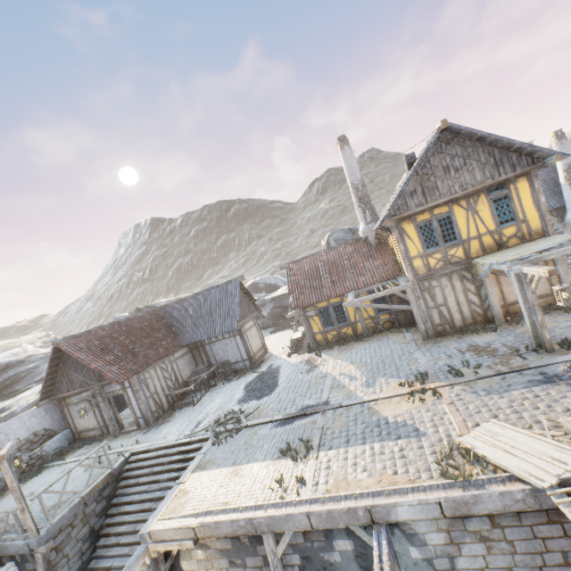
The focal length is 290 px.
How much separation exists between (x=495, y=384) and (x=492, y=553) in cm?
442

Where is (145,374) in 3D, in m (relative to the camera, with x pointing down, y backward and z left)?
(4.93, -15.87, 7.76)

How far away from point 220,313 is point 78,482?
1060 cm

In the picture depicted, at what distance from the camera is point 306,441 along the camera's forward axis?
909 cm

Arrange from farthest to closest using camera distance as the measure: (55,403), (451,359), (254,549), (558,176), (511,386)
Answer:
(558,176), (55,403), (451,359), (511,386), (254,549)

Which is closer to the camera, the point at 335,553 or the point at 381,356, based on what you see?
the point at 335,553

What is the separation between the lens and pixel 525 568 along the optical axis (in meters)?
5.55

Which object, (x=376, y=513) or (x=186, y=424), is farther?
(x=186, y=424)

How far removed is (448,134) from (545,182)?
642 inches

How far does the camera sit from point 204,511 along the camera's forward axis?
7703 mm

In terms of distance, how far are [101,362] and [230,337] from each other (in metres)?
7.38

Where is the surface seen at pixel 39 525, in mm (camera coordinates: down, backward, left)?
(8345, -9945, 8562)

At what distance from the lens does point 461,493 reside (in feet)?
18.7

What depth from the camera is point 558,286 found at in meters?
7.96

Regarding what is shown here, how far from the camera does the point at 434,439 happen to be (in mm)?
7445

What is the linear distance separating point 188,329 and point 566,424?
18678 millimetres

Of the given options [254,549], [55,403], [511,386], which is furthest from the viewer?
[55,403]

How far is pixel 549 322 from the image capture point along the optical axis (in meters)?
11.2

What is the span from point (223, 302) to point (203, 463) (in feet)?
36.0

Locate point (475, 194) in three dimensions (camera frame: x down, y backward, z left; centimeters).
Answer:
(-391, -1234, -823)

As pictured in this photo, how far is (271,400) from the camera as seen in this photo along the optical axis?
13.2m

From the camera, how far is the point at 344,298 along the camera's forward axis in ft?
57.0

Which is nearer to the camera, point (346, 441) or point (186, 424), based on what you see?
point (346, 441)
